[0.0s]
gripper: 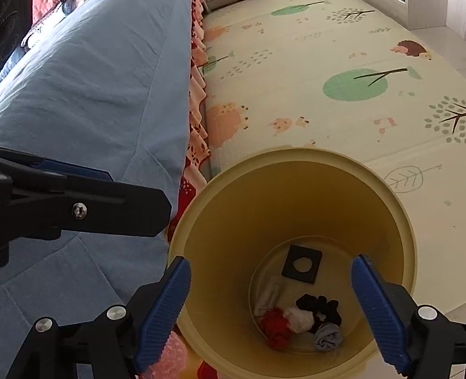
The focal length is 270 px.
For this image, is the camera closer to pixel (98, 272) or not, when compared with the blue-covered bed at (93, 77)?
yes
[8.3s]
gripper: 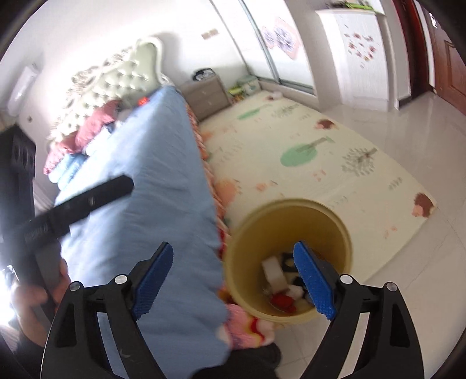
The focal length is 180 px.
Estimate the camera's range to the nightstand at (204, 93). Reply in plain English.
The camera sees the nightstand at (204, 93) at a depth of 1584 mm.
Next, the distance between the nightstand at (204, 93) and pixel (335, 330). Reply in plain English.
The Euclidean distance from the nightstand at (204, 93) to pixel (335, 330) measures 1913 mm.
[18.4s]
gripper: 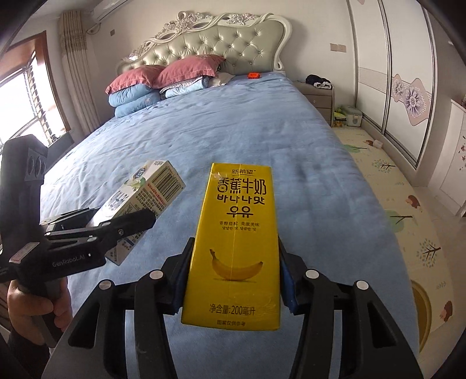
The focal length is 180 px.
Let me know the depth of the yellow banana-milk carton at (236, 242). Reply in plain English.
From the lens, the yellow banana-milk carton at (236, 242) is about 98 mm away.
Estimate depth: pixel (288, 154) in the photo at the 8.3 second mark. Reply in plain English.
By my estimate, pixel (288, 154) in the photo at the 8.3 second mark is 919 mm from the camera.
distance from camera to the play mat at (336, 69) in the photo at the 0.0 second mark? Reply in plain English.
The distance from the camera to the play mat at (336, 69) in the photo at the 0.0 second mark is 799 mm.
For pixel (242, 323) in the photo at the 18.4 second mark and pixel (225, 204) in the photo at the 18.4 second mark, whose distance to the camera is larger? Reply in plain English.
From the camera's viewpoint, the farther of pixel (242, 323) in the photo at the 18.4 second mark and pixel (225, 204) in the photo at the 18.4 second mark is pixel (225, 204) in the photo at the 18.4 second mark.
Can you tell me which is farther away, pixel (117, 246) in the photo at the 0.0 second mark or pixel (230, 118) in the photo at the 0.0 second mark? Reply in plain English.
Of the two, pixel (117, 246) in the photo at the 0.0 second mark and pixel (230, 118) in the photo at the 0.0 second mark, the farther is pixel (230, 118) in the photo at the 0.0 second mark.
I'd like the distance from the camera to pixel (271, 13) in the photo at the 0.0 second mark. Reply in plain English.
From the lens, pixel (271, 13) in the photo at the 0.0 second mark is about 1206 mm away.
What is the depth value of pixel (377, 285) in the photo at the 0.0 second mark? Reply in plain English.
Pixel (377, 285) in the photo at the 0.0 second mark is at a depth of 82 mm.
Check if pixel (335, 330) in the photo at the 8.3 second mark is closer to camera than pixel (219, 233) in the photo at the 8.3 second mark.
yes
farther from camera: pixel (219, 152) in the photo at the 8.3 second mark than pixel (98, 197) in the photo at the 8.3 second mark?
yes
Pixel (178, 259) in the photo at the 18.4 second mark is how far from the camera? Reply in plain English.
Pixel (178, 259) in the photo at the 18.4 second mark appears at a camera distance of 91 mm.
